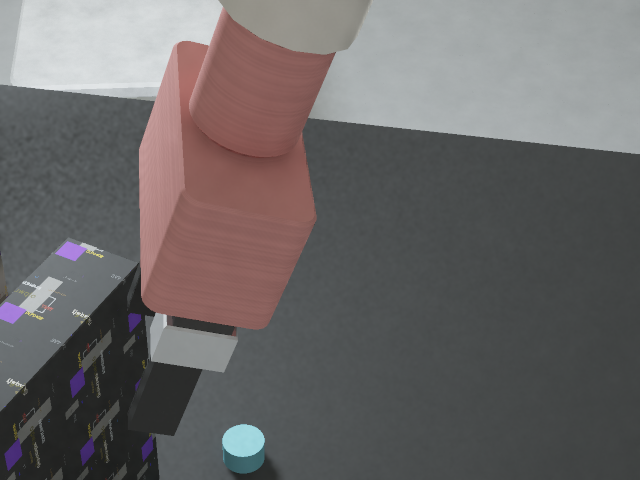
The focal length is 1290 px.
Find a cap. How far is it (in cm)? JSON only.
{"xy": [243, 448], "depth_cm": 98.3}
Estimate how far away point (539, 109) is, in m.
2.973
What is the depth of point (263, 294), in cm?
48.5
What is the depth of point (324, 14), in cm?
43.7
